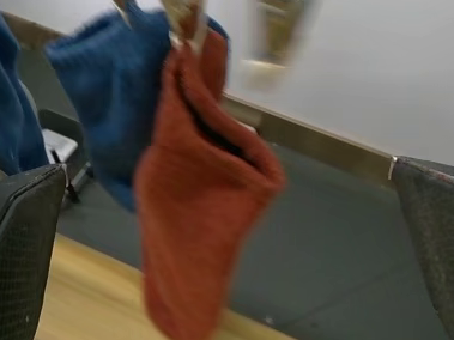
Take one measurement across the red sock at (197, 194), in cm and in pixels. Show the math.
True size ≈ 6.2 cm
Opposite edges: (136, 178), (261, 211)
Size in pixels = √((261 − 136)² + (211 − 178)²) = 129 px
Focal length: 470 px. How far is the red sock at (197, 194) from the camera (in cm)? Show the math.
Depth = focal length × true size ÷ size in pixels = 470 × 6.2 ÷ 129 = 22.6 cm
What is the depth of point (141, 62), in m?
0.22
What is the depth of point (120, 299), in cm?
33.9
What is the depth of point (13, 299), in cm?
7.3
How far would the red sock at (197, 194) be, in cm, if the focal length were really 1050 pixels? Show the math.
Depth = focal length × true size ÷ size in pixels = 1050 × 6.2 ÷ 129 = 50.5 cm
